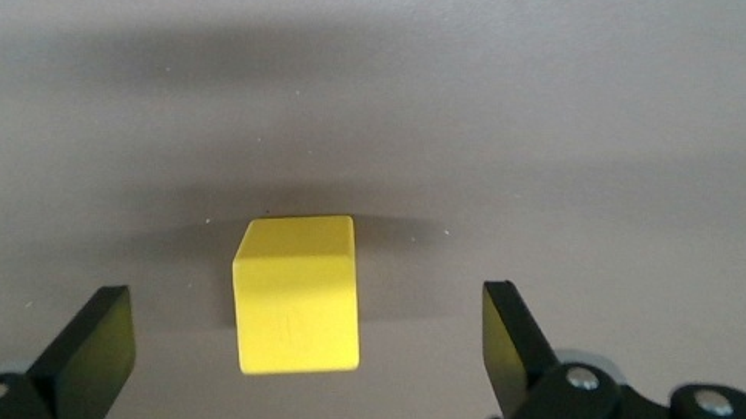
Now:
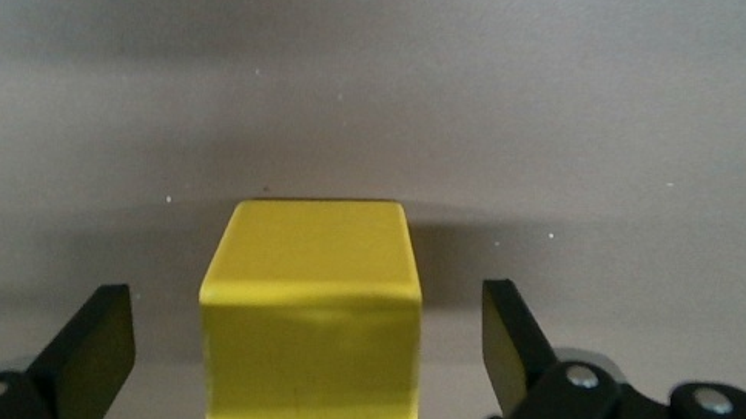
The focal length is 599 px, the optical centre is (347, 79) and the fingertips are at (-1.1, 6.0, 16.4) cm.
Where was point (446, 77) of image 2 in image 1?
[408, 117]
